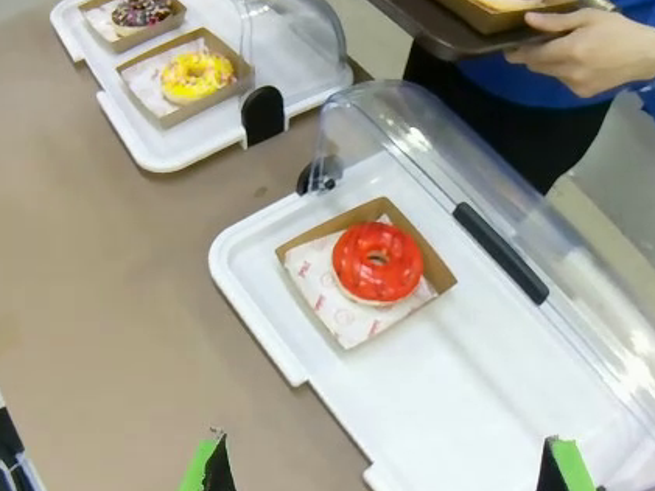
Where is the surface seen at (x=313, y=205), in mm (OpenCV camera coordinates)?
(-15, -43, 609)

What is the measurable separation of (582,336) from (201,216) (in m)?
0.419

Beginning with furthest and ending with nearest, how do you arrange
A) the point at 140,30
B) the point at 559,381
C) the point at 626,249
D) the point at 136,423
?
the point at 626,249 → the point at 140,30 → the point at 559,381 → the point at 136,423

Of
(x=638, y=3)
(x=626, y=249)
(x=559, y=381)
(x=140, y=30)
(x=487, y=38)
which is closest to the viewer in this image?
(x=487, y=38)

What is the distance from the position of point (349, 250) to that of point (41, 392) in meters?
0.344

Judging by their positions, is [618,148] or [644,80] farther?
[618,148]

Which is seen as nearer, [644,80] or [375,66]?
[644,80]

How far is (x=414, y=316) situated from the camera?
56.3cm

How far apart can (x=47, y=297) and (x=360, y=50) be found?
1.853 metres

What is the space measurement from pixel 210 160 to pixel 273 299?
0.672ft

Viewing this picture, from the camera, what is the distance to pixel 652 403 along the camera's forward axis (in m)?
0.343

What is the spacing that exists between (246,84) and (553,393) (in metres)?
0.521

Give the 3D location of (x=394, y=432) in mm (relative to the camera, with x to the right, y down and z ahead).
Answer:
(60, 172, 495)

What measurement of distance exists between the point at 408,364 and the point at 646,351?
23.3 cm

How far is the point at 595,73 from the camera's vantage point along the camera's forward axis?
0.447 meters

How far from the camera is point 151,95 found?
701mm

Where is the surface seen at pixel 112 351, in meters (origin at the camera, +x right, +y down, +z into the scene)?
(-0.215, 0.102, 0.527)

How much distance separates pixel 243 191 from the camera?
0.641 metres

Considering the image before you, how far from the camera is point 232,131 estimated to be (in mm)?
656

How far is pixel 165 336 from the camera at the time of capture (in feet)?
1.769

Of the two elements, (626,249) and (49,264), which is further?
(626,249)

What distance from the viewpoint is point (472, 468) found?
480 millimetres

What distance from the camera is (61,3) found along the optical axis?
79.9 cm
